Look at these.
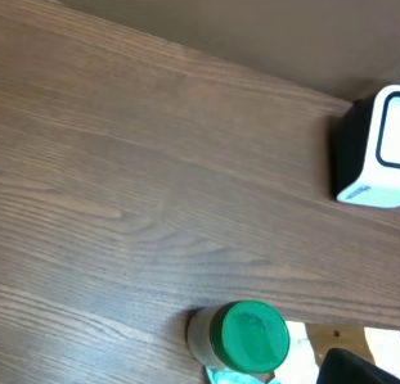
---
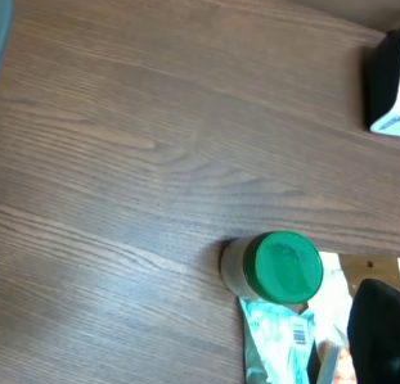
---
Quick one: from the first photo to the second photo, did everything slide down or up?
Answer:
up
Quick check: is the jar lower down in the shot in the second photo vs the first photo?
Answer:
no
